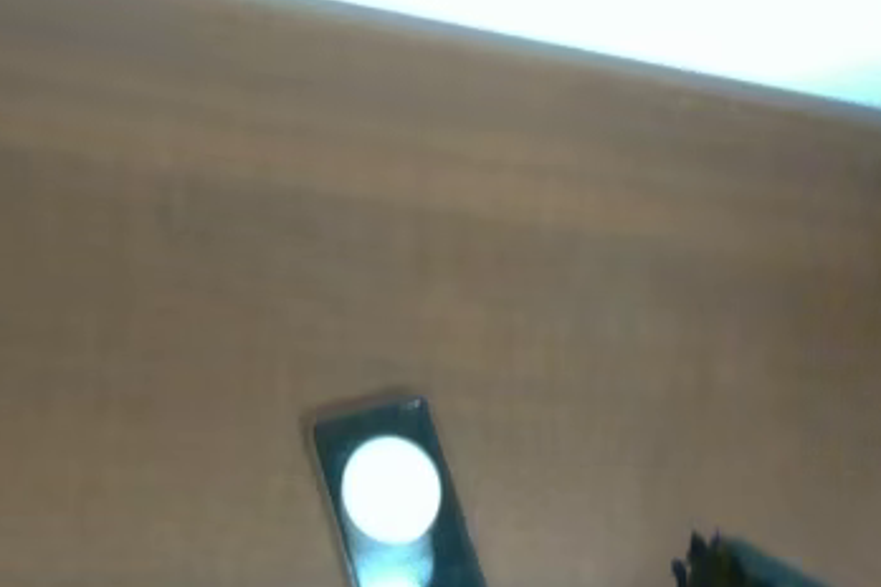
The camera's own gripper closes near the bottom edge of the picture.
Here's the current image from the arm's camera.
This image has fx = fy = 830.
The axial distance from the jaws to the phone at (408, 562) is 0.26 meters.
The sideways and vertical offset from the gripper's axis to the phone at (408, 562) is 0.05 meters to the right and 0.26 meters down.
